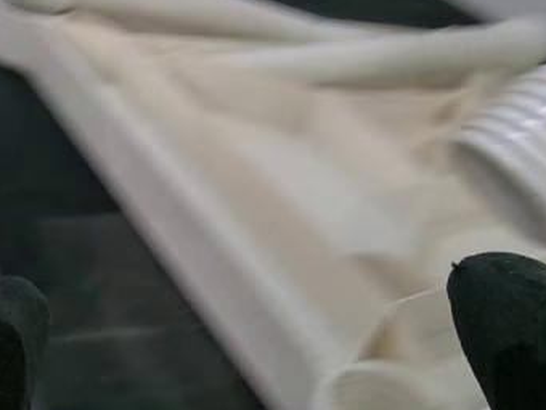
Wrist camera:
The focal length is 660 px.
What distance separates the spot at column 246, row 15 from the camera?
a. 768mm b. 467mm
b.
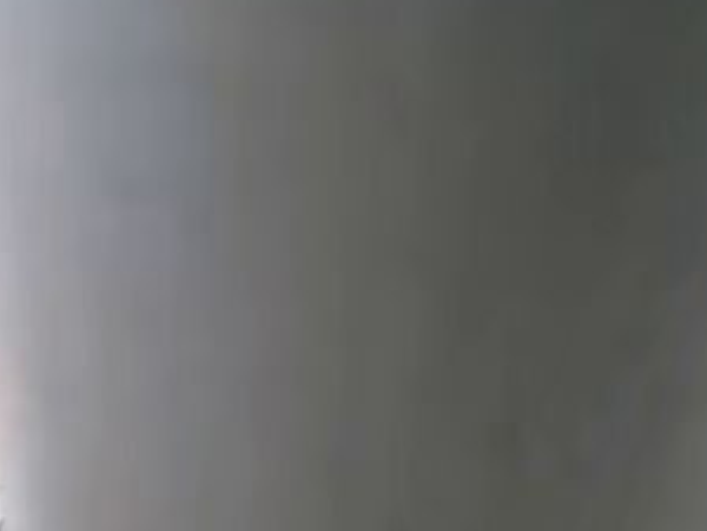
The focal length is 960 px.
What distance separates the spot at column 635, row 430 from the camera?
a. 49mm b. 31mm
a.
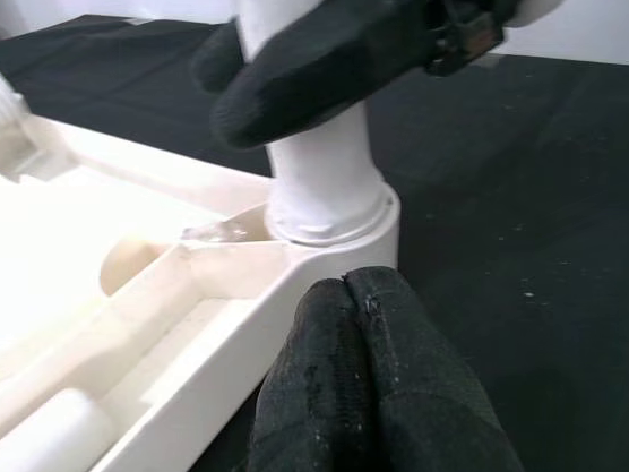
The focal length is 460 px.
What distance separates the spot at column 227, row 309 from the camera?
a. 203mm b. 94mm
a.
